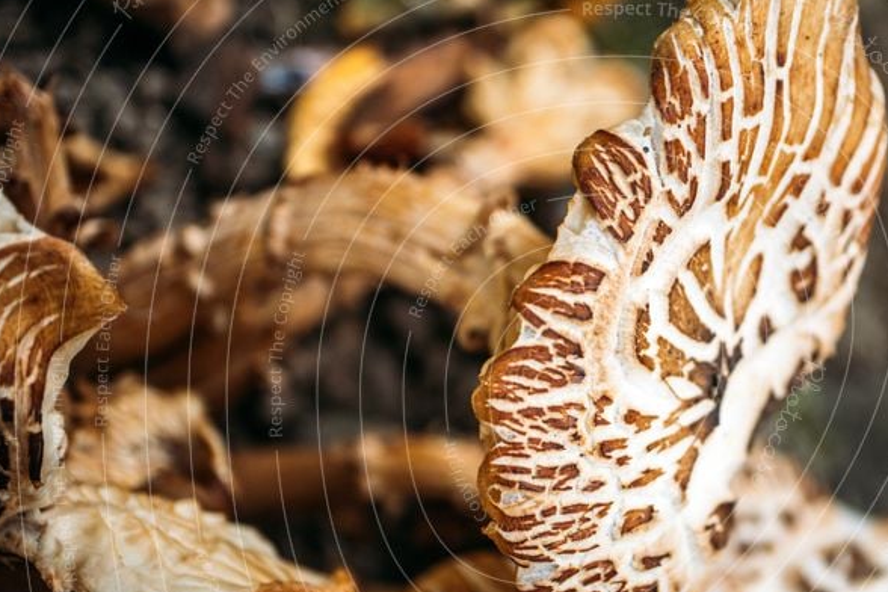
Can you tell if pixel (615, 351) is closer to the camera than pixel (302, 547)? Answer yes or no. Yes
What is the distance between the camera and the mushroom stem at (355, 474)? About 20.3 centimetres
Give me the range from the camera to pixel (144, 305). About 18.7 centimetres
